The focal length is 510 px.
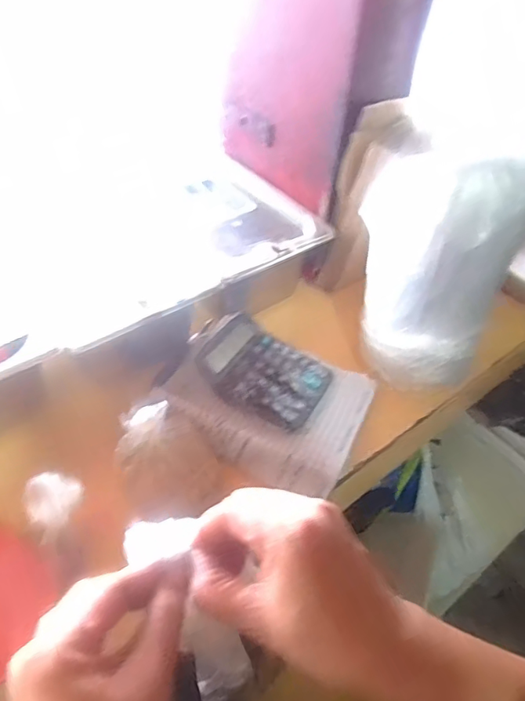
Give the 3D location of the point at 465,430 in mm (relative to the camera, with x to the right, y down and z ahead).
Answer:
(317, 126, 805)

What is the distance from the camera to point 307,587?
25.6 cm

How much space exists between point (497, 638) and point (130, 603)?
5.166ft

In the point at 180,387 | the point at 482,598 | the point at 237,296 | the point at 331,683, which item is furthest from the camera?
the point at 482,598

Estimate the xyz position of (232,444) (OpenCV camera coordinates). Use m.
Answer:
(-0.029, 0.089, 0.489)

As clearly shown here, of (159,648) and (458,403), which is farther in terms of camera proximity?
(458,403)

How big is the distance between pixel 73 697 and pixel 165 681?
1.72 inches

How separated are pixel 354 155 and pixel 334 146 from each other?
39mm

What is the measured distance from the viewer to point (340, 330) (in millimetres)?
707

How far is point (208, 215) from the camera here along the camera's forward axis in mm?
694

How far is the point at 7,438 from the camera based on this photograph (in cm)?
51.1

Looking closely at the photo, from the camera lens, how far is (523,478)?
0.766 meters

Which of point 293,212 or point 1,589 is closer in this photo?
point 1,589

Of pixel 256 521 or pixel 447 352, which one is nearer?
pixel 256 521

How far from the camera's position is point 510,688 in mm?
266

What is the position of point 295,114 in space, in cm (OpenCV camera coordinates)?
(3.9, -28.2, 61.6)

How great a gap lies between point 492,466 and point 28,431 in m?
0.656

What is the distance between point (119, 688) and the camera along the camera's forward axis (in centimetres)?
23.7

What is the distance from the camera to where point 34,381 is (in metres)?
0.520

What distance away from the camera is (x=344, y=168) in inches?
23.30

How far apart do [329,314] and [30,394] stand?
0.387 metres

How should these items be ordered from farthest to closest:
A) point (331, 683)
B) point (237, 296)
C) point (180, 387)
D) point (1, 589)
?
point (237, 296) → point (180, 387) → point (1, 589) → point (331, 683)

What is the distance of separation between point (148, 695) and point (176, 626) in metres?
0.032
